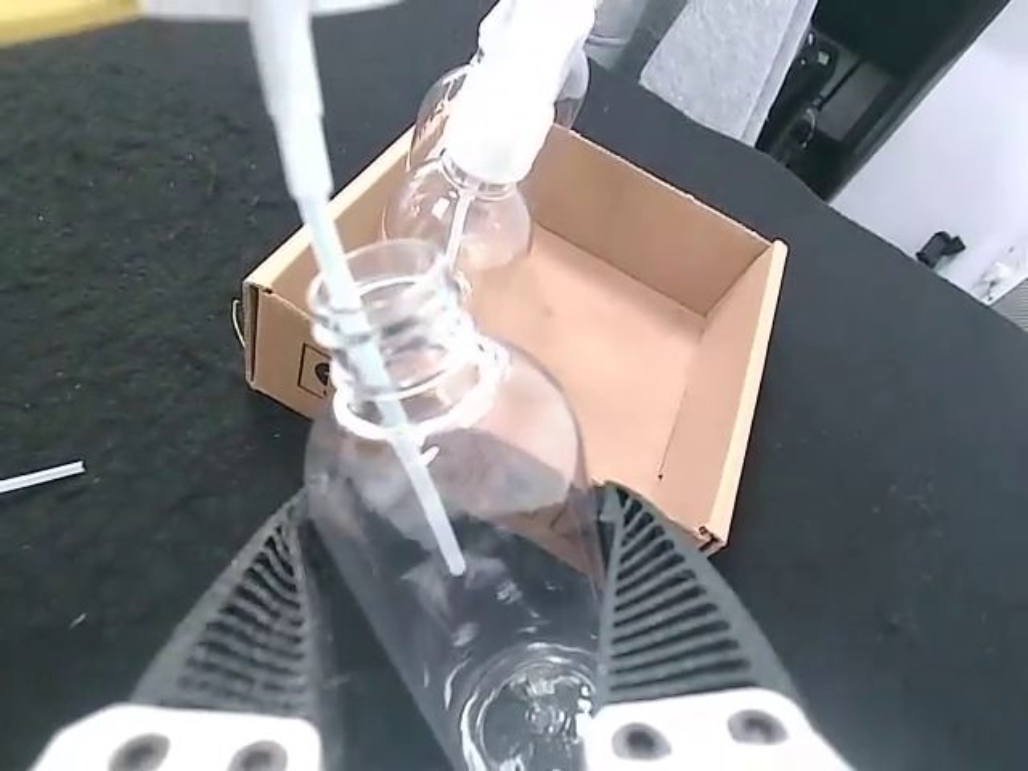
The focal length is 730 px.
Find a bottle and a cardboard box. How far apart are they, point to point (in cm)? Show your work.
Bottle: pixel (490, 646), depth ~ 11.3 cm
Cardboard box: pixel (644, 297), depth ~ 31.9 cm
Offset across the image ~ 9.9 cm
Depth offset = 31.9 - 11.3 = 20.6 cm
Straight-line distance = sqrt(offset across the image**2 + depth offset**2) = sqrt(9.9**2 + 20.6**2) = 22.9 cm
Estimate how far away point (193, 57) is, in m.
0.320
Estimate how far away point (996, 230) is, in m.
1.043
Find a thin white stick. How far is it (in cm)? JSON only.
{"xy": [58, 469], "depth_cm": 20.7}
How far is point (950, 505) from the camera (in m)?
0.303
